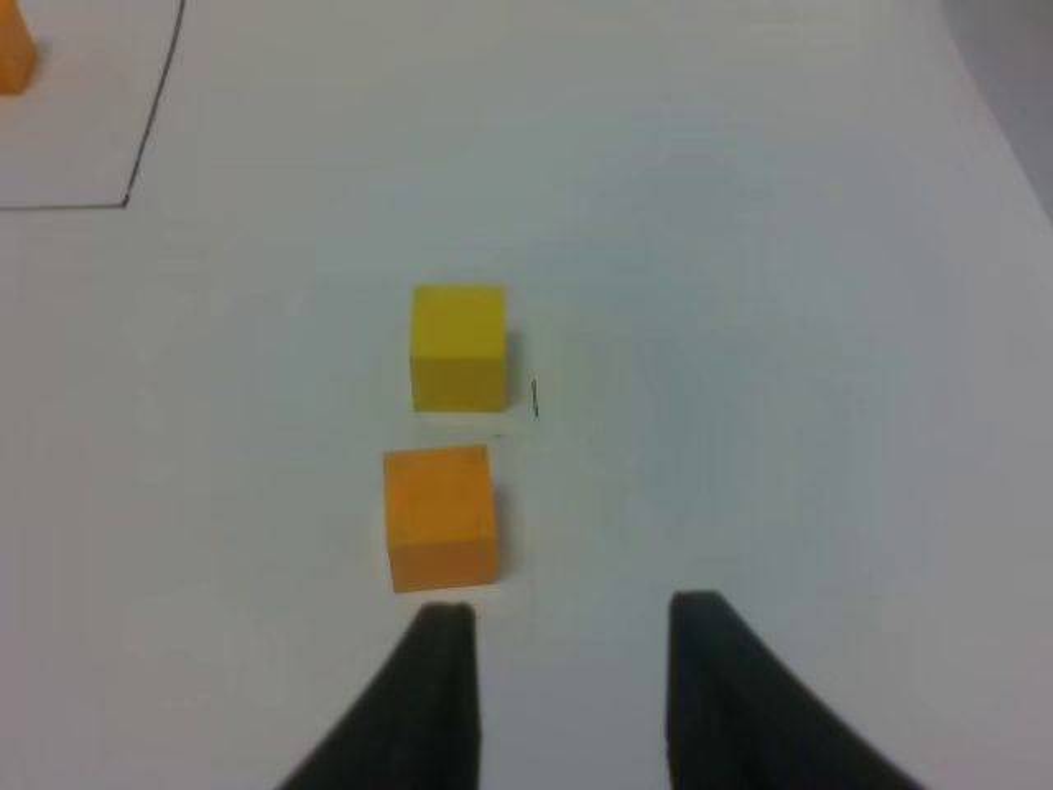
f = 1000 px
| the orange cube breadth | 4 centimetres |
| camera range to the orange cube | 36 centimetres |
